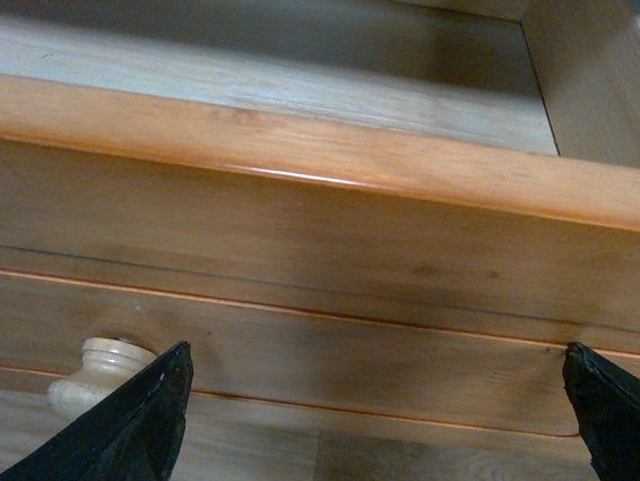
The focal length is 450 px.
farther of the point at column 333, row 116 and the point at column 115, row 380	The point at column 333, row 116
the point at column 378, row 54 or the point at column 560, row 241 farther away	The point at column 378, row 54
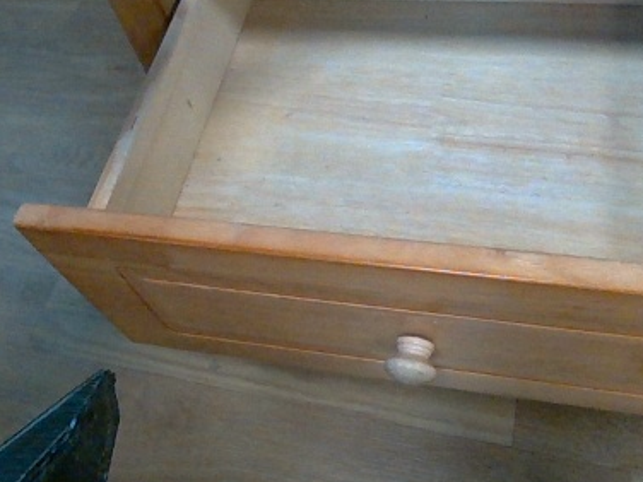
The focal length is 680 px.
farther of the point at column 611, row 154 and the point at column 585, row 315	The point at column 611, row 154
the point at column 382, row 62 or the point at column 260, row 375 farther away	The point at column 260, row 375
